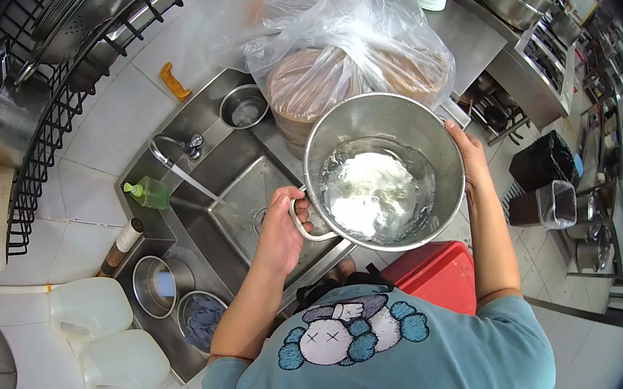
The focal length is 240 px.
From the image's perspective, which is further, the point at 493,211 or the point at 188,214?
the point at 188,214

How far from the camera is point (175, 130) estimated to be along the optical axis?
603 mm

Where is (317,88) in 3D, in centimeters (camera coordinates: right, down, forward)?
(1.2, -19.6, 40.9)

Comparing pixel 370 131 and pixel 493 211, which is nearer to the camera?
pixel 493 211

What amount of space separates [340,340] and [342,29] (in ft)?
1.647

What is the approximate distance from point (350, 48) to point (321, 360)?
0.516m

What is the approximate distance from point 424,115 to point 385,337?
35.5 cm

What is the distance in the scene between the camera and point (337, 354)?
228 mm

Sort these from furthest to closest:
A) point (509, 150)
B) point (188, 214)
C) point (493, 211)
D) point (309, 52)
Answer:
point (509, 150) > point (188, 214) > point (309, 52) > point (493, 211)

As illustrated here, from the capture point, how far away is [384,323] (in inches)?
9.99

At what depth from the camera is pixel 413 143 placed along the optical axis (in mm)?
479

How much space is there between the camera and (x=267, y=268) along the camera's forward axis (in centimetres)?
30.5

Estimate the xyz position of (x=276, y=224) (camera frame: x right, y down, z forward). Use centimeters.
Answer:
(-4.3, 3.7, 28.7)

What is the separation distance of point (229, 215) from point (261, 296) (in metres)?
0.665

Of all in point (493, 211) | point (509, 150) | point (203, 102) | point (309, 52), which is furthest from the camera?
point (509, 150)

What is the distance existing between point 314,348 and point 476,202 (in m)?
0.326

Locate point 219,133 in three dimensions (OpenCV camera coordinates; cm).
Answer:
(-28.7, -19.3, 68.6)

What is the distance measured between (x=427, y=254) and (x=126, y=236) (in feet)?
3.687

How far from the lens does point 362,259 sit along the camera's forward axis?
143.6cm

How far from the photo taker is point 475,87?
1229mm

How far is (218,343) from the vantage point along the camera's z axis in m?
0.322

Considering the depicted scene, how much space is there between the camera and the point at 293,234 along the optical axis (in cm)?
36.8

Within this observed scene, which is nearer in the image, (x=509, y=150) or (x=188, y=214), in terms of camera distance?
(x=188, y=214)
